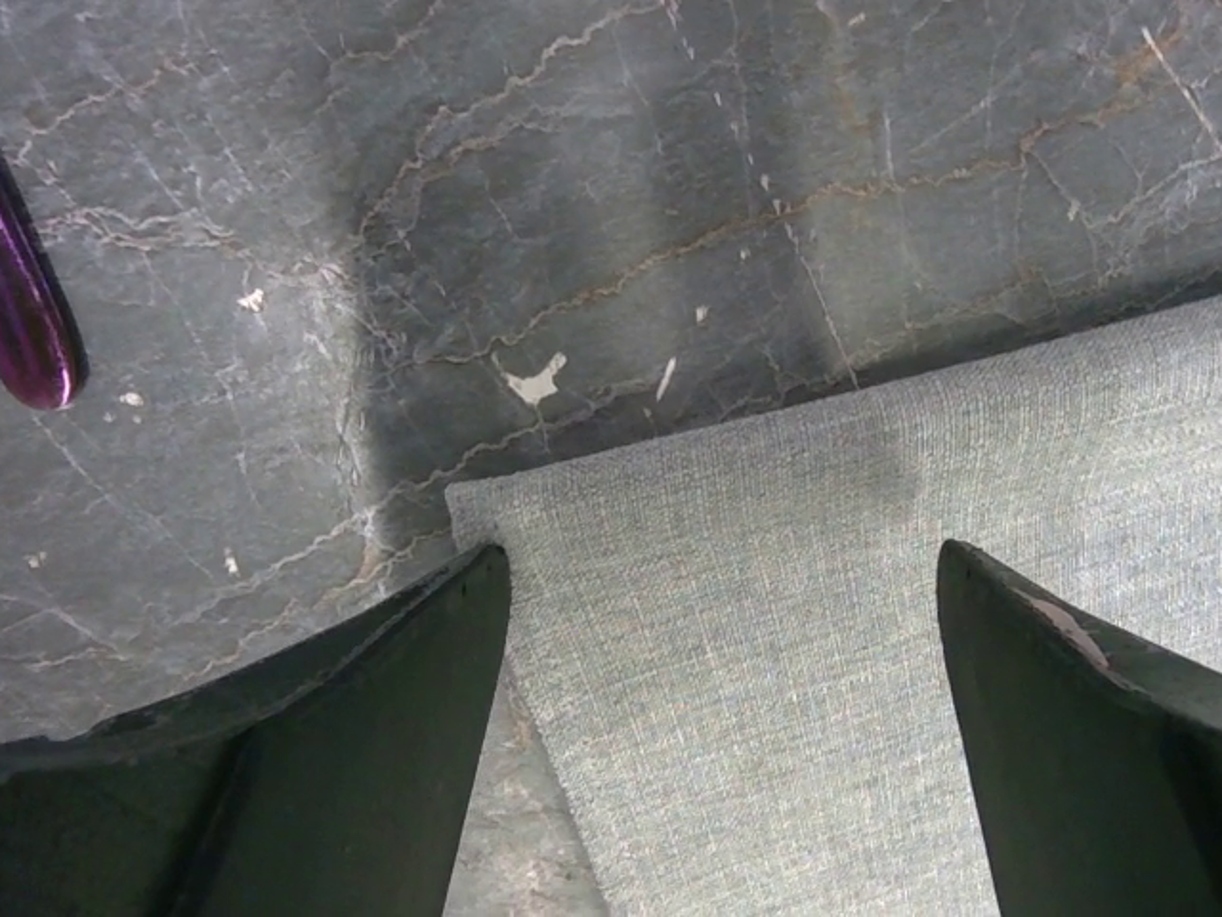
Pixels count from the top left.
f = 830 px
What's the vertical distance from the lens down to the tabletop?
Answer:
14.3 cm.
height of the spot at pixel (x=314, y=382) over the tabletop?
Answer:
0.0 cm.
